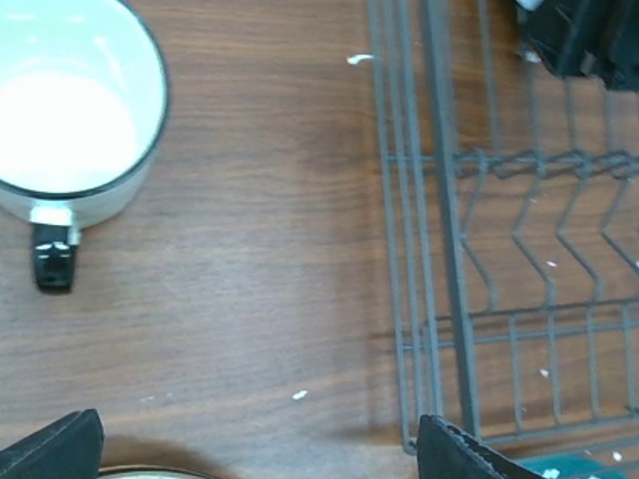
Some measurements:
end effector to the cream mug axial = 19.4 cm.
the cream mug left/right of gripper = Left.
